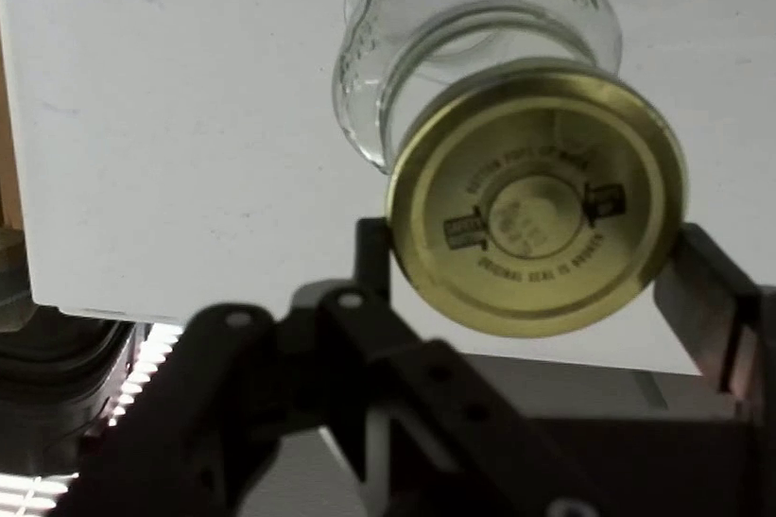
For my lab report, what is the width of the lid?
0.063 m.

